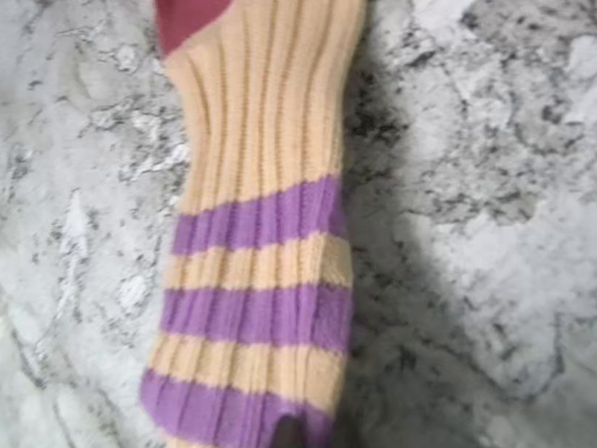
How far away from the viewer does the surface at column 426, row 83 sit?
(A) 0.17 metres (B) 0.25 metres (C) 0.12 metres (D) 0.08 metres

C

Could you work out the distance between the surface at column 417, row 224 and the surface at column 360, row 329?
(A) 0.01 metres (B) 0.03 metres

B

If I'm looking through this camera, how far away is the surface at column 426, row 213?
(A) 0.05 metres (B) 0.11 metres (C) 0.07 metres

B

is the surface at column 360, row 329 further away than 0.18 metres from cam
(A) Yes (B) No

B

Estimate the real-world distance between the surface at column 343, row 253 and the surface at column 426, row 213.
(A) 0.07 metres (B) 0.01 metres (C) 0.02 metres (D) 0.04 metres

C

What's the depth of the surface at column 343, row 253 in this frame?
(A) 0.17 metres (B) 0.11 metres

B

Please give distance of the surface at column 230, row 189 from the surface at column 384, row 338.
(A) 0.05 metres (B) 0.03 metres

A

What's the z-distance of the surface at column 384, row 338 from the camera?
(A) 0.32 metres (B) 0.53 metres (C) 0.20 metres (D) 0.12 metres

D

